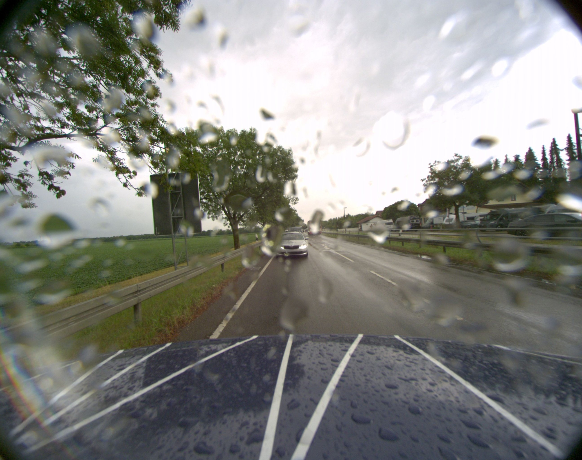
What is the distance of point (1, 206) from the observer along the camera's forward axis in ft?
17.0

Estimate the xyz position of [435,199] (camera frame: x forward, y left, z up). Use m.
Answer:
(27.39, -19.26, 4.39)

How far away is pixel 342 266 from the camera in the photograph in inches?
349

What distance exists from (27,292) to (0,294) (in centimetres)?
112

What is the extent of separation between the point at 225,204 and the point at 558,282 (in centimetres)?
2209

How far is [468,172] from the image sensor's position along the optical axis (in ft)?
82.8

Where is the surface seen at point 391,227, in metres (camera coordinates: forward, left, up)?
(44.53, -21.70, 1.05)

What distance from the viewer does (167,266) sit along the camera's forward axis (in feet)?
61.7

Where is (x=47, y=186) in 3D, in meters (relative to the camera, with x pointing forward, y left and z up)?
(5.29, 6.35, 1.19)

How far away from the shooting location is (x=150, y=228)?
8135 millimetres

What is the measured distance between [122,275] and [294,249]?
13.4 metres

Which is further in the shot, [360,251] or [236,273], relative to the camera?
[360,251]

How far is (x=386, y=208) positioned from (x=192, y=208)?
51.4m

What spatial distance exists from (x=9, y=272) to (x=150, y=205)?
2526cm

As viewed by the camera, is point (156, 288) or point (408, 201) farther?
point (408, 201)

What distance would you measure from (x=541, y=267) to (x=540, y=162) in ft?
180

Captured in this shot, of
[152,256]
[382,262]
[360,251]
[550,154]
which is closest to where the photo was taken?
[382,262]

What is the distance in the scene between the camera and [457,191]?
24.9 m

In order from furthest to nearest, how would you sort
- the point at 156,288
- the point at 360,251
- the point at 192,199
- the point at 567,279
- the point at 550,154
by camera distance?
the point at 550,154, the point at 360,251, the point at 192,199, the point at 567,279, the point at 156,288

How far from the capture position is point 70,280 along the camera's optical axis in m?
13.6

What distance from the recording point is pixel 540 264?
700cm

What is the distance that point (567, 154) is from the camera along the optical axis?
3571 cm
